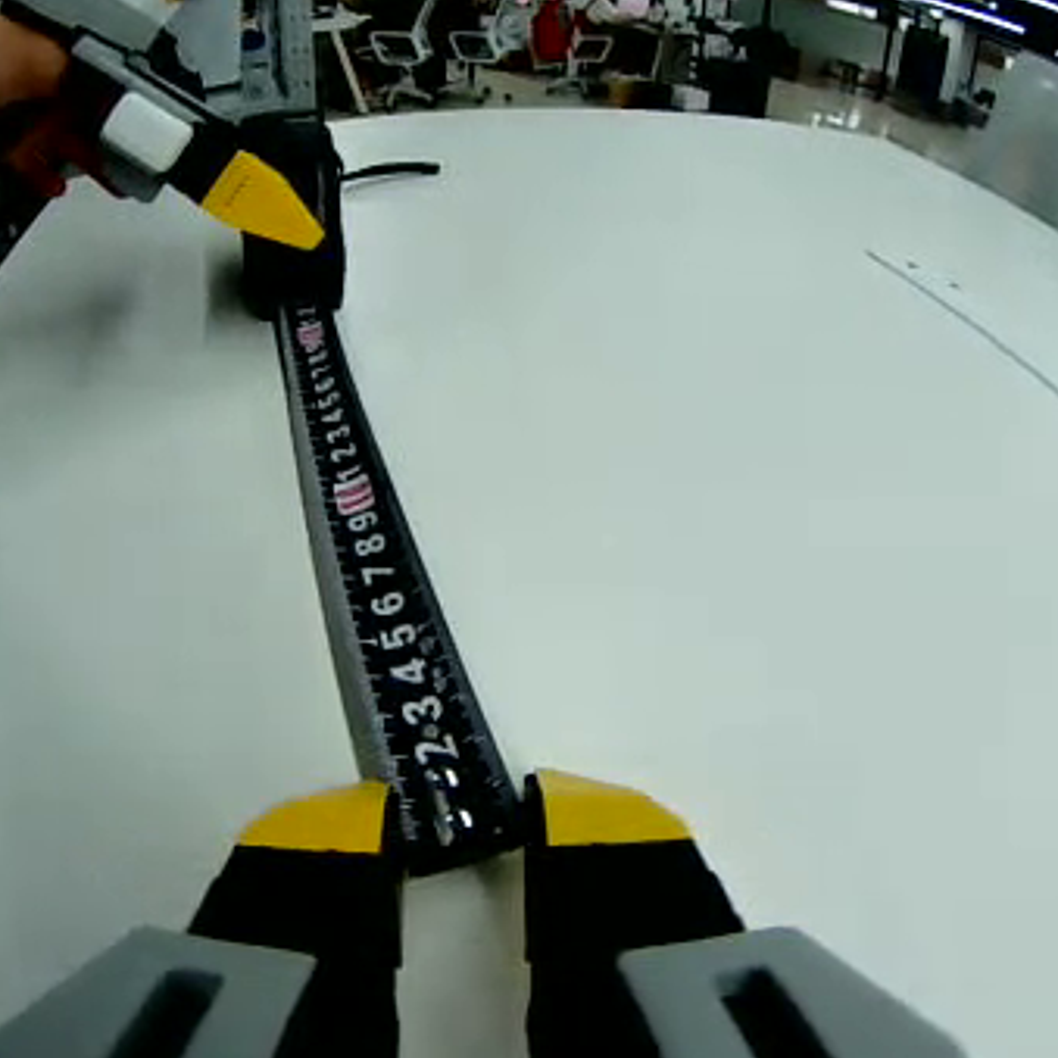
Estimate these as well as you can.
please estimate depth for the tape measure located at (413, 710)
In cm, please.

around 13.1 centimeters

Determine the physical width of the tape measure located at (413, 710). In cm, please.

around 2.7 centimeters

